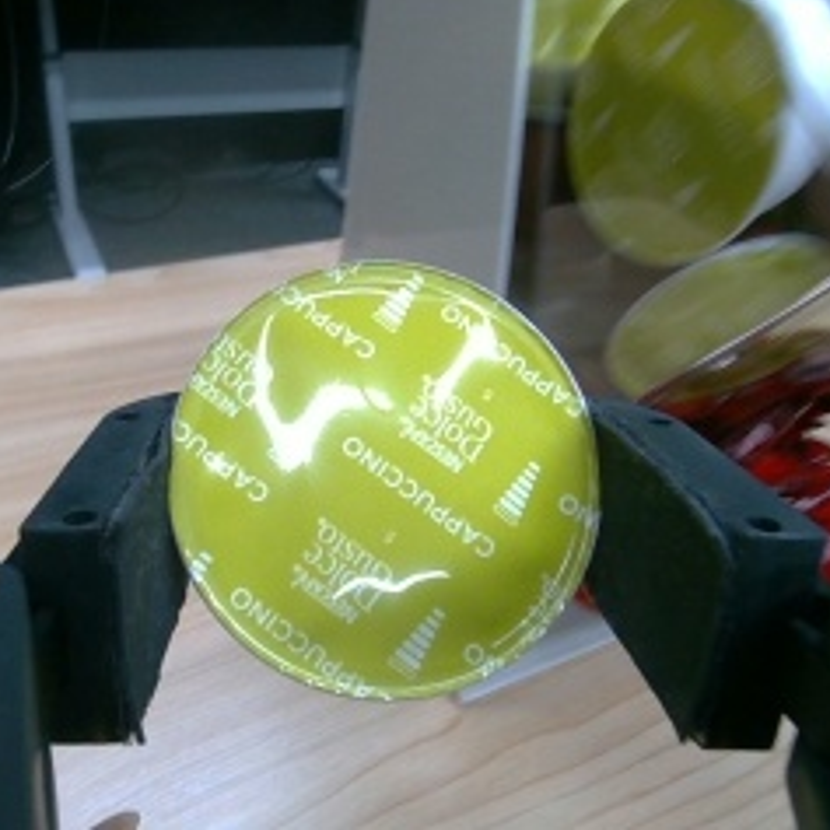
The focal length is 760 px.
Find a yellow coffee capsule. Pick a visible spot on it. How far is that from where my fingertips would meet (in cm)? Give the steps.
Where the fingertips would meet: at (373, 460), depth ~ 11.4 cm
Yellow coffee capsule: at (383, 471), depth ~ 8.7 cm
Ahead = object depth - fingertip depth = 8.7 - 11.4 = -2.7 cm
Right of the fingertips ~ -0.1 cm
Down from the fingertips ~ -0.1 cm
Straight-line distance = sqrt(ahead**2 + right**2 + down**2) = sqrt((-2.7)**2 + (-0.1)**2 + (-0.1)**2) = 2.7 cm
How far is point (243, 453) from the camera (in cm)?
8.8
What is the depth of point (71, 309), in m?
0.432
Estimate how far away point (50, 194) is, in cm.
177.6
